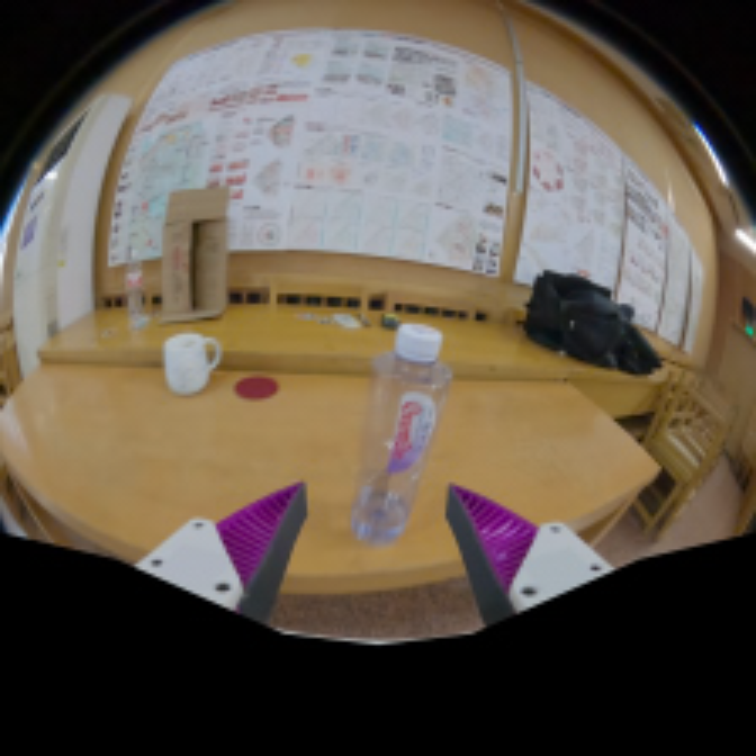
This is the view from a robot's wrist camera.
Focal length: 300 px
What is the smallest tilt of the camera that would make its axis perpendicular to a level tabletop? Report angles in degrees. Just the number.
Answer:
64
